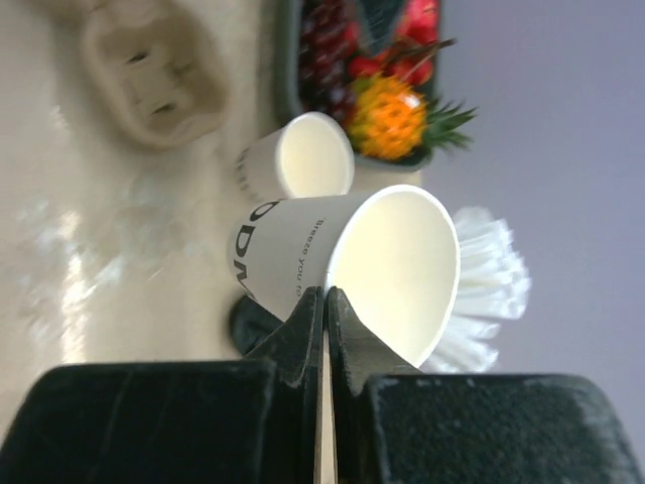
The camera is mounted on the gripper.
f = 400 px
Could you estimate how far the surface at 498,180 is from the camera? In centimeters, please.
The surface at 498,180 sits about 56.2 centimeters away.
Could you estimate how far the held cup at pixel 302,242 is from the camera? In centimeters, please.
The held cup at pixel 302,242 sits about 16.2 centimeters away.
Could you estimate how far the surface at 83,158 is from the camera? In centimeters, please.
The surface at 83,158 sits about 33.8 centimeters away.
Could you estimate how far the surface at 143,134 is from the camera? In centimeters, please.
The surface at 143,134 sits about 29.9 centimeters away.
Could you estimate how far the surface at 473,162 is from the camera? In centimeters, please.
The surface at 473,162 sits about 59.0 centimeters away.
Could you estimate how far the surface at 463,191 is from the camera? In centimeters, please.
The surface at 463,191 sits about 60.4 centimeters away.
